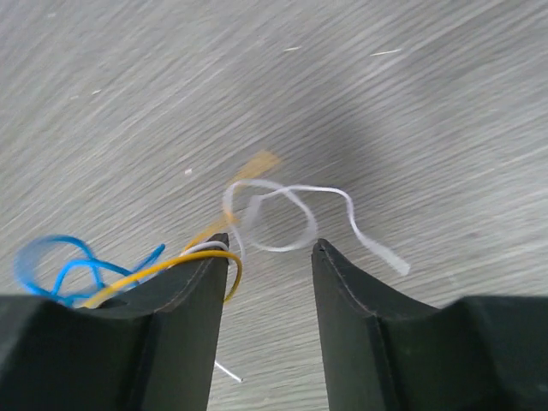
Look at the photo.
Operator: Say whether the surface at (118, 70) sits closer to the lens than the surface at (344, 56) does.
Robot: no
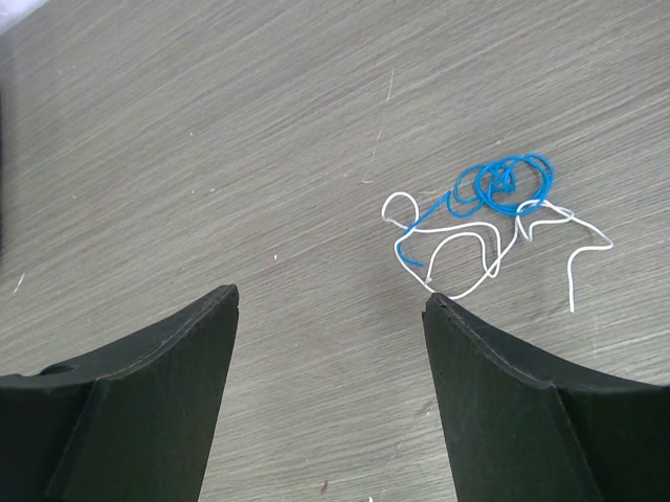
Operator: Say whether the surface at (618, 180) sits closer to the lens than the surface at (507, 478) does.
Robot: no
